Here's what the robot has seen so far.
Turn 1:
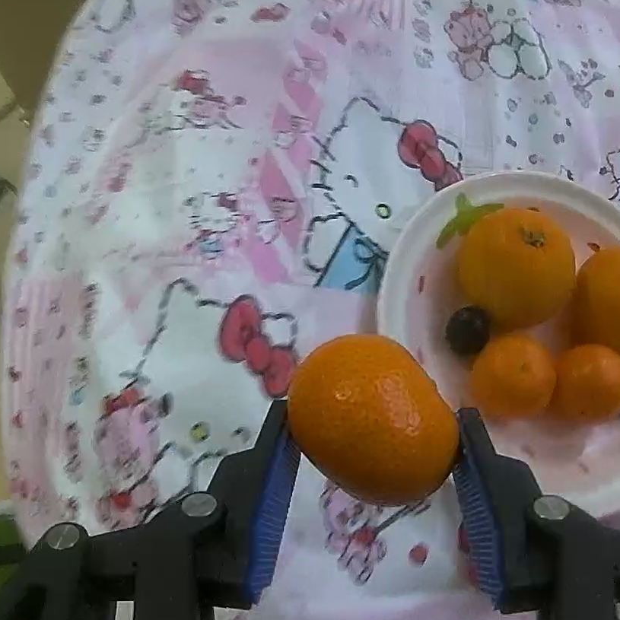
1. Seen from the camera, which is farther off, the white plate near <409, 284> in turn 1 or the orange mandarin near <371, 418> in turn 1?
the white plate
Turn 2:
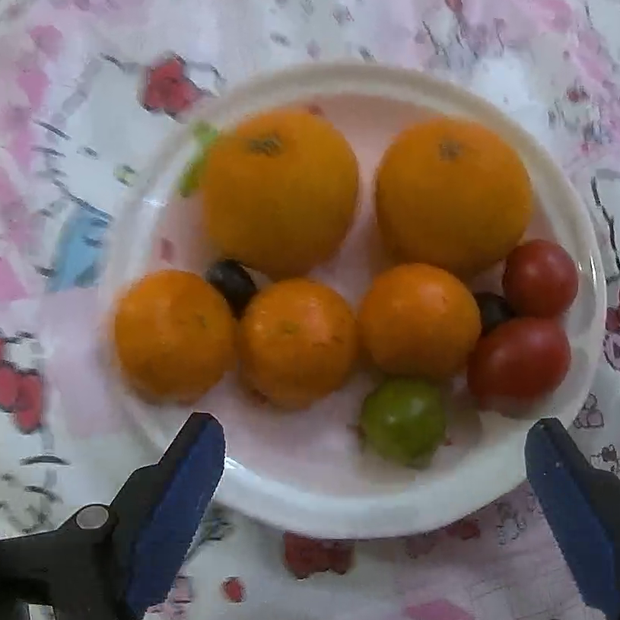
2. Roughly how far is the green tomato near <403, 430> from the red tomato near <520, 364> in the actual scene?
4.6 centimeters
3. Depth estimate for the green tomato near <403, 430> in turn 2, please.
15.5 centimeters
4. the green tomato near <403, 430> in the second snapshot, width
3.1 centimeters
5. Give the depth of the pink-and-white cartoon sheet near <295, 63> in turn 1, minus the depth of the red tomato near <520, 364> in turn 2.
11.5 centimeters
